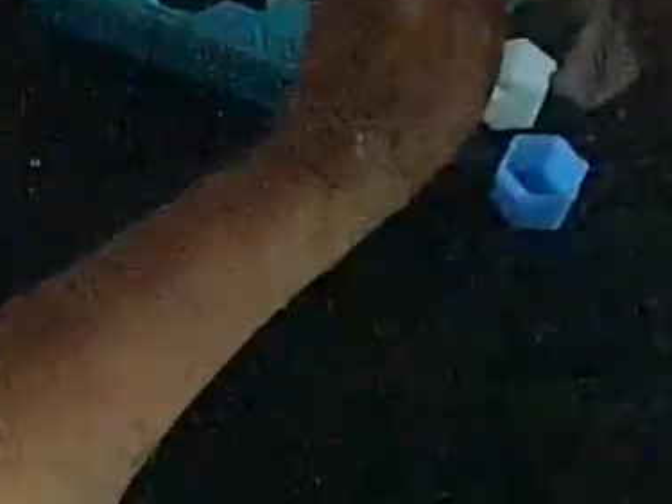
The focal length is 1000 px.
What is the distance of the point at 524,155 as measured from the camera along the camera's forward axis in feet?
1.112

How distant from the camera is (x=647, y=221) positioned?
0.318 m

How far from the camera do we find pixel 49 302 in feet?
0.854

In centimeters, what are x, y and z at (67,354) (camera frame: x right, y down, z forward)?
(-7.2, 2.7, 26.2)

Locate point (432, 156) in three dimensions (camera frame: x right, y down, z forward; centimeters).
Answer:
(2.5, -2.6, 27.8)

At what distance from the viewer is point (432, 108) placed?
27.5 cm

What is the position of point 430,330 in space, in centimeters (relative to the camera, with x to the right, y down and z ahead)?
(3.0, 2.5, 34.2)

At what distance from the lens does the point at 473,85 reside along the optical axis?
27.3 cm

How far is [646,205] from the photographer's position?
1.041ft

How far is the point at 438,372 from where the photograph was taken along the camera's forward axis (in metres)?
0.341

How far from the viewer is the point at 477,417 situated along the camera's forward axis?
338 mm

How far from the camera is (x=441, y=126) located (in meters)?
0.276
